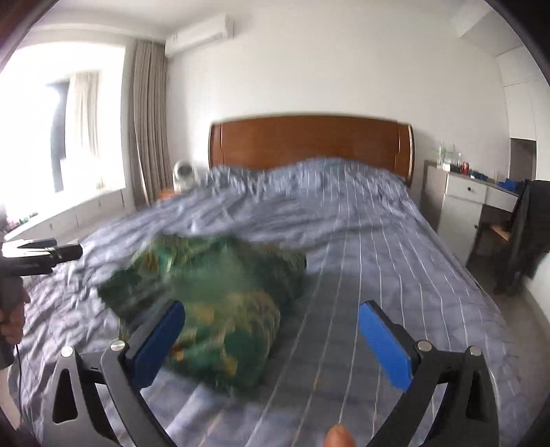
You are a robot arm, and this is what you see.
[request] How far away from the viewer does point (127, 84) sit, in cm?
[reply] Roughly 150.7cm from the viewpoint.
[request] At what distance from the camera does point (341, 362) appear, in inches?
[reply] About 9.7in.
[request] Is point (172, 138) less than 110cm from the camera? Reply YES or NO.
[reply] NO.
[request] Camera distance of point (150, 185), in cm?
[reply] Close to 210.0cm.
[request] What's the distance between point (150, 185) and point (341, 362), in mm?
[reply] My estimate is 2497mm.
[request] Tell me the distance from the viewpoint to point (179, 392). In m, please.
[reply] Point (179, 392) sits about 0.200m away.
